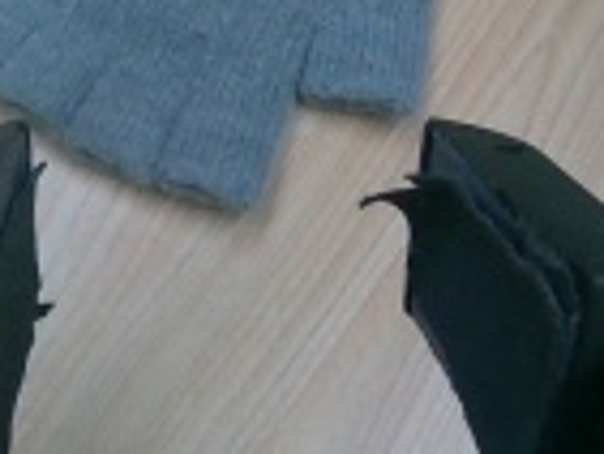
What's the distance between pixel x=563, y=443 and pixel x=477, y=224?
Options: 0.5 cm | 2.3 cm | 0.3 cm | 1.1 cm
2.3 cm
Work out how far pixel x=126, y=349 is from the camera's viewpoint.
Options: 20.3 cm | 31.0 cm
20.3 cm
How far is pixel x=520, y=207 away from pixel x=126, y=349?
Options: 12.9 cm | 6.1 cm
12.9 cm
What's nearer the camera in this picture, pixel x=96, y=53 or pixel x=563, y=443?
Options: pixel x=96, y=53 | pixel x=563, y=443
pixel x=563, y=443
Compute the depth of pixel x=212, y=109 in camera coordinates.
Options: 32.4 cm | 22.2 cm
22.2 cm
Is pixel x=100, y=391 further back in the scene than pixel x=520, y=207?
Options: Yes | No
Yes
Estimate the real-world distance between pixel x=212, y=109 and pixel x=96, y=53.
Options: 3.2 cm | 1.6 cm | 0.4 cm | 0.8 cm
3.2 cm
